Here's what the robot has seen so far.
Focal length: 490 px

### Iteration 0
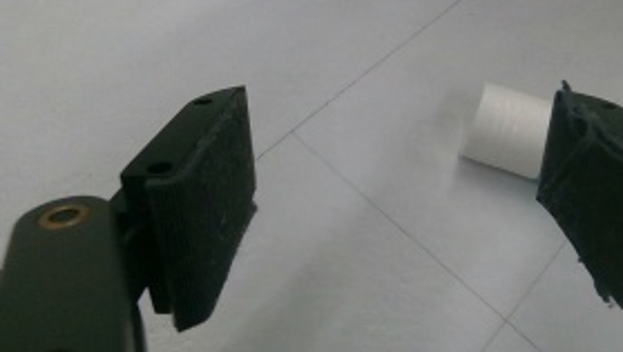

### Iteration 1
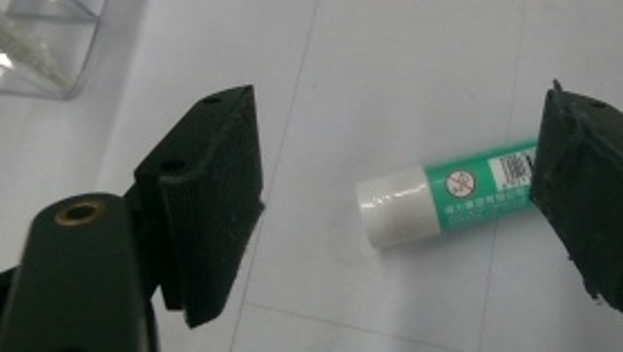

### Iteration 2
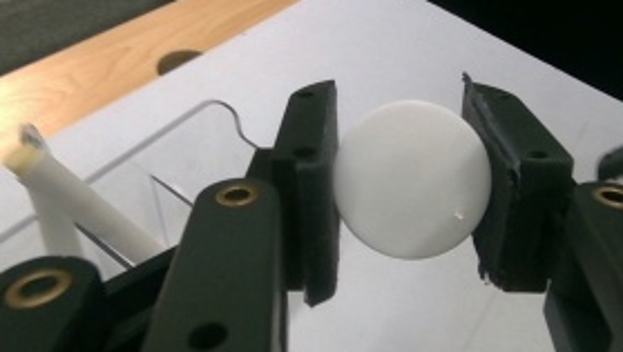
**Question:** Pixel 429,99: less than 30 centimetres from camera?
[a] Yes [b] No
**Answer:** b

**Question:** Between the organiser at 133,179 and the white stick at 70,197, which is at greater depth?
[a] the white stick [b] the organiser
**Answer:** b

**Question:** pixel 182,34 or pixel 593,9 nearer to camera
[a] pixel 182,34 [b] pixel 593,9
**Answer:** a

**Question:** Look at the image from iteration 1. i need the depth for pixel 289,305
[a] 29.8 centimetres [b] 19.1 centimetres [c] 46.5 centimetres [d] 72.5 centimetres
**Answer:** b

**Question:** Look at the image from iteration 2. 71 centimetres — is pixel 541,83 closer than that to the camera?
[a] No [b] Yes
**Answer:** b

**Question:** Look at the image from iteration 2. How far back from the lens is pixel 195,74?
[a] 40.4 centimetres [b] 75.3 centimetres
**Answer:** a

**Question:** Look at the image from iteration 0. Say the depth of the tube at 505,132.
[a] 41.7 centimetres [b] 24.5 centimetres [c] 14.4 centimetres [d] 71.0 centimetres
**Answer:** c

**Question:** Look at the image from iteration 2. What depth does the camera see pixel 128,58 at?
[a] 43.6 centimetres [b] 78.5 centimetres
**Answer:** a

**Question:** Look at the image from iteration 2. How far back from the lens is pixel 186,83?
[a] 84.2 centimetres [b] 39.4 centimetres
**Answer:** b

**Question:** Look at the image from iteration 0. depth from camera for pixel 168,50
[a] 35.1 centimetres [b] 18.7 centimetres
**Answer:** b

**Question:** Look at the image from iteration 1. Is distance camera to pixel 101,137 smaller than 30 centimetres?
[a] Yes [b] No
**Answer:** a

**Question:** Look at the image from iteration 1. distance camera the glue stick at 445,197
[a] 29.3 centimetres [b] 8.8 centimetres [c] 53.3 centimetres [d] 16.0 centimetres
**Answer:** d

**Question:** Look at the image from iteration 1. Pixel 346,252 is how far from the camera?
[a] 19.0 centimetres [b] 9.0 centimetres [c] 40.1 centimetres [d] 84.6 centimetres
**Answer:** a

